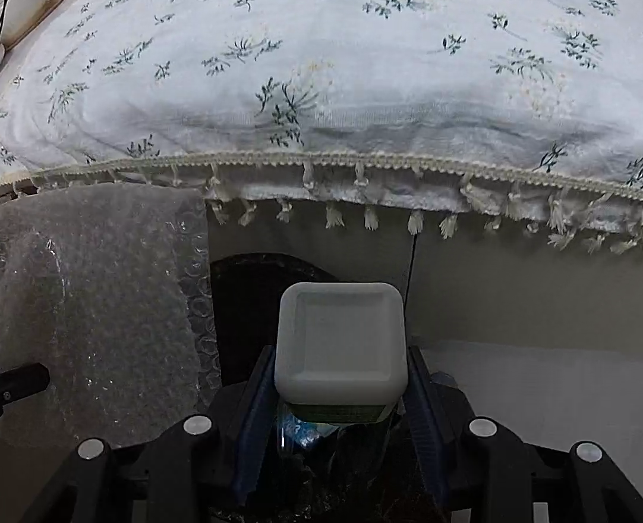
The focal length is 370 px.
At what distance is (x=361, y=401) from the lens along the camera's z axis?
3.94 inches

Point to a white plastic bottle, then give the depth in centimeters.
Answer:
(341, 337), 10.8 centimeters

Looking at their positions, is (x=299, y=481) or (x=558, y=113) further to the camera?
(x=299, y=481)

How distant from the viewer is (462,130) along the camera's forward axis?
0.164m

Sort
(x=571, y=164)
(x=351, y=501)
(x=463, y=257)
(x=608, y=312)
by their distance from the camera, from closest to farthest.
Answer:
(x=571, y=164) → (x=351, y=501) → (x=463, y=257) → (x=608, y=312)

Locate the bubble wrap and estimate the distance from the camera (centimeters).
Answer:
(97, 308), 18.5 centimeters

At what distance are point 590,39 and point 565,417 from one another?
3.153 ft

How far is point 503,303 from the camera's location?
0.491 meters

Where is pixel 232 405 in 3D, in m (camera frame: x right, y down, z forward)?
(-0.024, 0.037, 0.089)

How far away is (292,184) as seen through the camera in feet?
0.800

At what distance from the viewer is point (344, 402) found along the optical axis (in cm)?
10.0

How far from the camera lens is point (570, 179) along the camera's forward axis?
16.3 cm

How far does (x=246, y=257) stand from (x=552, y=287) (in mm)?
369

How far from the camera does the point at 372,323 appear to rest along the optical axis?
11.0 cm

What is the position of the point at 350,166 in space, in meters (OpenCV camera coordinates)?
(0.016, -0.052, 0.197)

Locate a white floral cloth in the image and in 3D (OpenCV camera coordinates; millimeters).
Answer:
[394, 57], at (36, -104, 164)

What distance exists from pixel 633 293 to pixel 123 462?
21.26 inches

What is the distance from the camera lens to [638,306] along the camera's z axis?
395 mm

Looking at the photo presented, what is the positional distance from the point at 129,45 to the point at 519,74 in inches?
11.08

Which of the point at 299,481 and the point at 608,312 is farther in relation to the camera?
the point at 608,312
